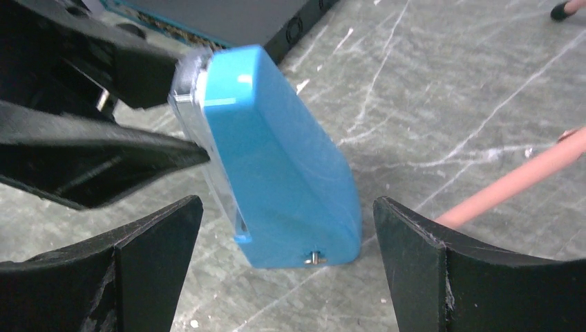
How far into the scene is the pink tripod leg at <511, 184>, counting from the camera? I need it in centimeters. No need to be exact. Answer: 19 cm
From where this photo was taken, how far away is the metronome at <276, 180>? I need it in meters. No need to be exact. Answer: 0.17 m
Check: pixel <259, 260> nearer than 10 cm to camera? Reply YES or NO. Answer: NO
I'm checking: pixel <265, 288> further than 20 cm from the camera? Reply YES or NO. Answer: YES
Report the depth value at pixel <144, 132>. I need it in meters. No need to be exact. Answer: 0.14 m
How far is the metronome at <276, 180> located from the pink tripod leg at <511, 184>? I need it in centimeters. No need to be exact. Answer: 15 cm
